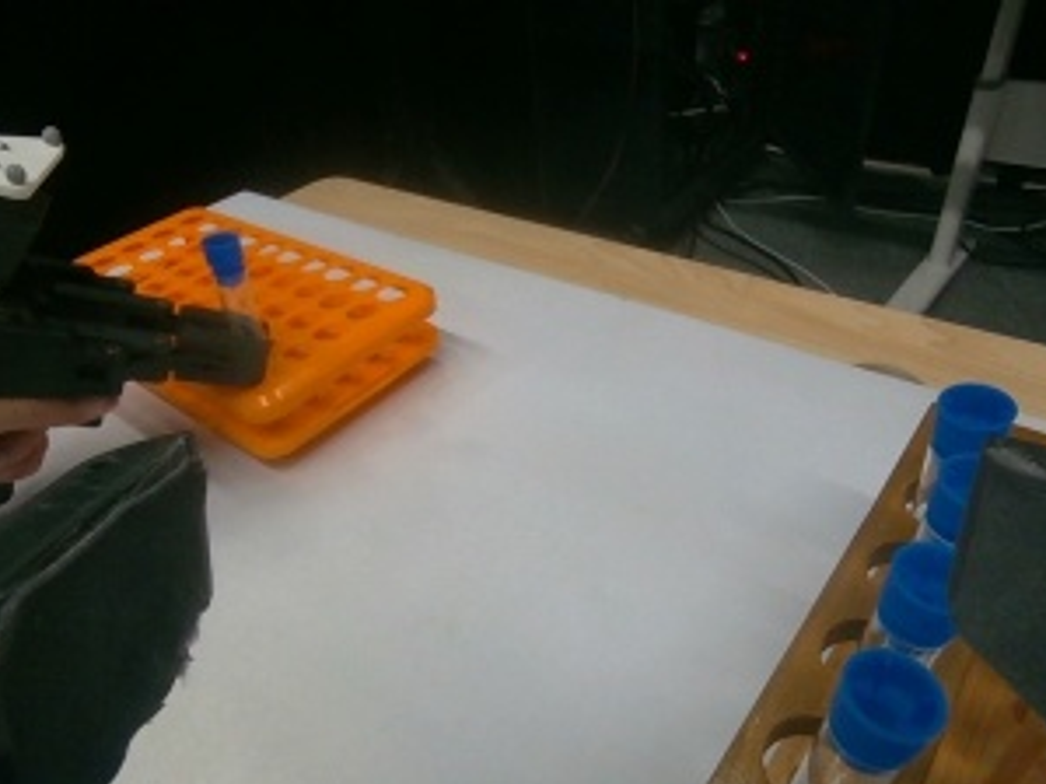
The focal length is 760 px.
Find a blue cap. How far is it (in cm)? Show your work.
Position in the image: (890, 708)
Edges: (841, 749), (925, 665)
Size in the image = sqrt((925 - 841)^2 + (749 - 665)^2) = 119 px
Physical size: about 2.0 cm
Distance = focal length * physical size / size in the image = 760 * 2.0 / 119 = 12.8 cm
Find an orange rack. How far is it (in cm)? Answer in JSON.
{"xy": [344, 313], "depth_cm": 39.9}
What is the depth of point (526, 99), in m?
1.55
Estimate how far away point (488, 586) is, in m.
0.31
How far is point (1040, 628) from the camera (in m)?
0.07
